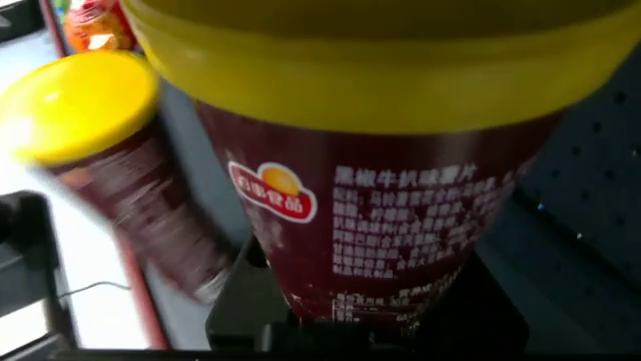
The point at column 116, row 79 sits 4.6 inches from the camera.
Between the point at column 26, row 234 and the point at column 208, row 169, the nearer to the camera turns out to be the point at column 208, row 169.
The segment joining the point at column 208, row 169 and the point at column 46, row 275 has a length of 11.3 inches.
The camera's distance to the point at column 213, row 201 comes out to 14.6 inches.
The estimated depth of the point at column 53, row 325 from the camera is 16.3 inches.
